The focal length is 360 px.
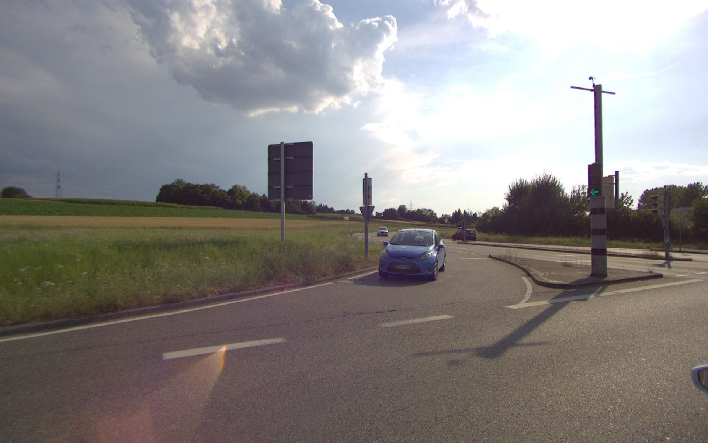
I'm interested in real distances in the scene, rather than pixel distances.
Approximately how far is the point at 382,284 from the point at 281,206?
8576mm

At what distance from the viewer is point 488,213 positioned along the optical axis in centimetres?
6326

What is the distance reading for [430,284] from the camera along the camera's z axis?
30.6 feet

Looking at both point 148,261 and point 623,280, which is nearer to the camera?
point 148,261

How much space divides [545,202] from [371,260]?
4583 centimetres

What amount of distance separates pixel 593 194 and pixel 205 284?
11263 millimetres

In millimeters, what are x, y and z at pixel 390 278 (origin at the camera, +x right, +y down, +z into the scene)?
(957, 1465, 10217)

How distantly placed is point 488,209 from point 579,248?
51.6 meters

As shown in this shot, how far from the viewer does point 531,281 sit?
10.0 metres

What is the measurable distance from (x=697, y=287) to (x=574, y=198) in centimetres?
4520

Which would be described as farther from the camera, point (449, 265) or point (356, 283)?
point (449, 265)

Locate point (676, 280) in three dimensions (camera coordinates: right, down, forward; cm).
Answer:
(916, 156, 1039)

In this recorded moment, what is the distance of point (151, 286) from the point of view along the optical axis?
6844 millimetres

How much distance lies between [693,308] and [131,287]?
10318 millimetres

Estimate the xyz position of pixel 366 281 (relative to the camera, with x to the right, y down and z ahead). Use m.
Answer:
(0.27, 1.47, 9.72)

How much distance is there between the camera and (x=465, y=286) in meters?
9.06

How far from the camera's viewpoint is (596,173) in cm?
1227

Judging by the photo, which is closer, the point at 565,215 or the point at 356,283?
the point at 356,283

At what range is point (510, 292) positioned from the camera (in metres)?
8.36

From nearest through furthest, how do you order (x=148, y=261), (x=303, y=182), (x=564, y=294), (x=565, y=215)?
(x=564, y=294) → (x=148, y=261) → (x=303, y=182) → (x=565, y=215)

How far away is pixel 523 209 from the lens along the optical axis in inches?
2109

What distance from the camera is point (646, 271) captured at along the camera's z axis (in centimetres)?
1168

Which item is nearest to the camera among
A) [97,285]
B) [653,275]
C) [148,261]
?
[97,285]
